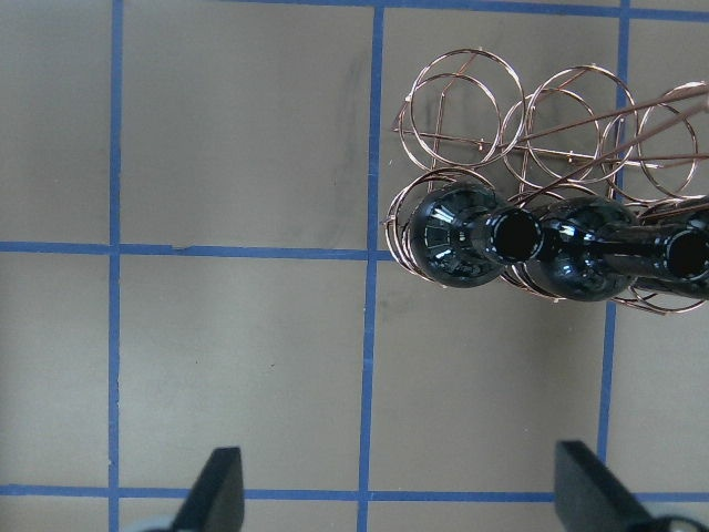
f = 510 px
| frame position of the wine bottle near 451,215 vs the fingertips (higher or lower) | Higher. |
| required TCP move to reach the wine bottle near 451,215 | 1.9 inches to the right, then 3.0 inches up, then 6.9 inches forward. |
